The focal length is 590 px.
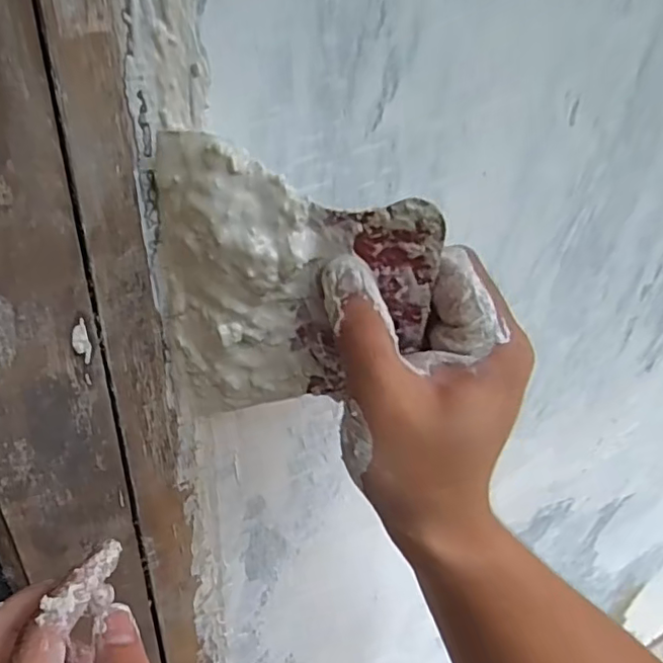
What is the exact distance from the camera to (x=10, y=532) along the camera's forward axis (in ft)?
0.816

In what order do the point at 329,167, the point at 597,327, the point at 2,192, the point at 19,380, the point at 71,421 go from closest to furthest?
the point at 2,192
the point at 19,380
the point at 71,421
the point at 329,167
the point at 597,327

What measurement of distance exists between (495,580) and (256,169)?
0.591 ft

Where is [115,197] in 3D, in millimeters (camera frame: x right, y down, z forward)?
(-83, -50, 222)

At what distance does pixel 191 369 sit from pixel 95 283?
0.059 m

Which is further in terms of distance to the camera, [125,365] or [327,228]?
[125,365]

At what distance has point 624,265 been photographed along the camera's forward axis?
0.496 metres

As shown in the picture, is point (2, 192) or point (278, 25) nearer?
point (2, 192)

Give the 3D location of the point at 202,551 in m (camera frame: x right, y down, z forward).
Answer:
(-0.079, 0.135, 0.340)

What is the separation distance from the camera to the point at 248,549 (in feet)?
1.194

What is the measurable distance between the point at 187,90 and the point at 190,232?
50 mm

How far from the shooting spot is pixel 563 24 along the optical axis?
0.340 meters

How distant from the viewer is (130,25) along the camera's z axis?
0.204 metres

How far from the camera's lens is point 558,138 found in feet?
1.241

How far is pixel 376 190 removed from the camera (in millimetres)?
305

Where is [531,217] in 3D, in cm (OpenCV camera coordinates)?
(11.2, -6.3, 39.5)

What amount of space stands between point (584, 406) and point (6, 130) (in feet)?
1.730

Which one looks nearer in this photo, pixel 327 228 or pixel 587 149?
pixel 327 228

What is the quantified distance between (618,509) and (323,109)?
2.335 ft

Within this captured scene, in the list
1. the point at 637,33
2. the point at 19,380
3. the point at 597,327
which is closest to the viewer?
the point at 19,380

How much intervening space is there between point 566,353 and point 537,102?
0.710 ft

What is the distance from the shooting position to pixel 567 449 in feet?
1.980

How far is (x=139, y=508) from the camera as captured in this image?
0.292 metres
